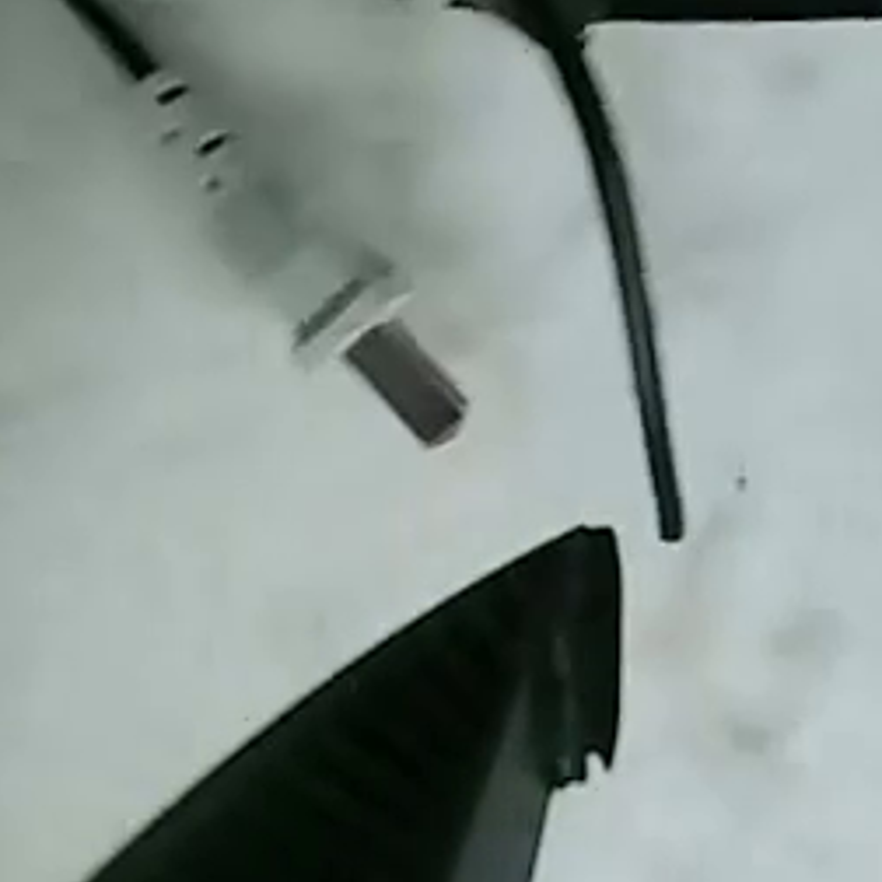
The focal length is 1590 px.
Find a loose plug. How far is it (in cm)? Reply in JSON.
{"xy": [372, 348], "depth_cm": 19.7}
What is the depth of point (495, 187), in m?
0.196
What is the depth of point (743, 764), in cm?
22.5
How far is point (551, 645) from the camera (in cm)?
12.1
